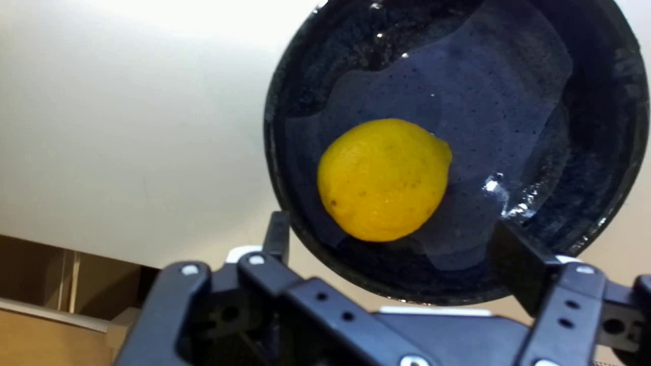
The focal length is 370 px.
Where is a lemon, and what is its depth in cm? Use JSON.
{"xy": [385, 180], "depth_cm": 18.4}
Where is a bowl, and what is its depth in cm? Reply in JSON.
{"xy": [509, 101], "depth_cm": 22.9}
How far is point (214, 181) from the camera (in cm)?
25.9
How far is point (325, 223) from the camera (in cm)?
21.8
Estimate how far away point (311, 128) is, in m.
0.230
